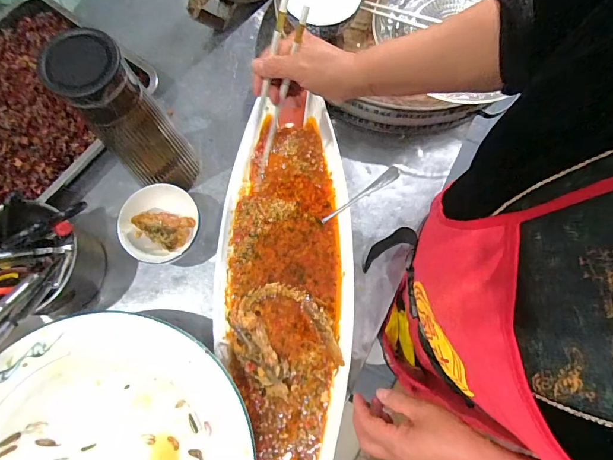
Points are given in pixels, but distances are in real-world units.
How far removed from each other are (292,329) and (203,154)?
34.0cm

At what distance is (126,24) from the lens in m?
0.71

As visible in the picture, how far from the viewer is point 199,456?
0.49 m

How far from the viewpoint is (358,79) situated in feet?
1.38

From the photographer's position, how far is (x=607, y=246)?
19.1 centimetres

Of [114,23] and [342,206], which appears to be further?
[114,23]

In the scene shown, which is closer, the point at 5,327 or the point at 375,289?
the point at 5,327

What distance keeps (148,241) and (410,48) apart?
1.498 feet

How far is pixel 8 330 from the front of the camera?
455 millimetres

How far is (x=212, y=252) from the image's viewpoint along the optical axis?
1.984 feet

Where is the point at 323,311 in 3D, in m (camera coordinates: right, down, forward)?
(0.026, 0.122, 0.552)

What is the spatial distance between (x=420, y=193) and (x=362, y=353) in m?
0.28

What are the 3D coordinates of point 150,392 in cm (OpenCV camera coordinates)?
(-22.0, 22.8, 51.9)

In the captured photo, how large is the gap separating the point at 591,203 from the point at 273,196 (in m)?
0.46

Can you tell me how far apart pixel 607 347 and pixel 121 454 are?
1.890 feet

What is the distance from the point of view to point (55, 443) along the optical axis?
49.8cm

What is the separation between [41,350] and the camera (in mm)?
473

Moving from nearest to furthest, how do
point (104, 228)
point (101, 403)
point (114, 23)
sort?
point (101, 403)
point (104, 228)
point (114, 23)

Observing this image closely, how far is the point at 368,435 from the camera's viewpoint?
1.374 feet

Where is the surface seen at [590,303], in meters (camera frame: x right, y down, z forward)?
(0.153, 0.040, 0.199)

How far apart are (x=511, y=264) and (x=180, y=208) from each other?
18.99 inches

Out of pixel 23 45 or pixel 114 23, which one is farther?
pixel 114 23

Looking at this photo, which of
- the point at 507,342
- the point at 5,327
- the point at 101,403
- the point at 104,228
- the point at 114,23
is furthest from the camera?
the point at 114,23
